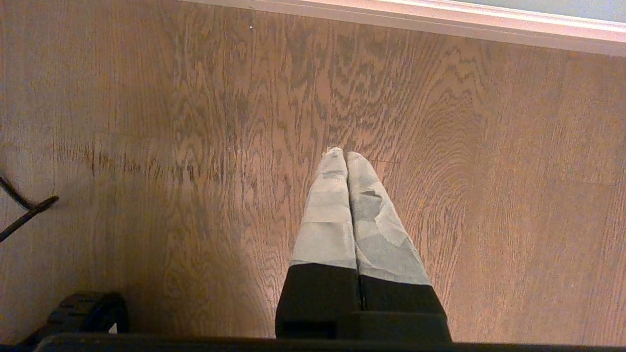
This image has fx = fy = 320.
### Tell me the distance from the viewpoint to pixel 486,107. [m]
0.553

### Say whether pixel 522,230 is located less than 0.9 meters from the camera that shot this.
yep

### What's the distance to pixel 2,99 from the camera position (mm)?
516

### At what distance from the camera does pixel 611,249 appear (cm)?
61.0

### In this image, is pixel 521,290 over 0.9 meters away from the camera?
nope

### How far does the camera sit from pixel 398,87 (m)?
0.540

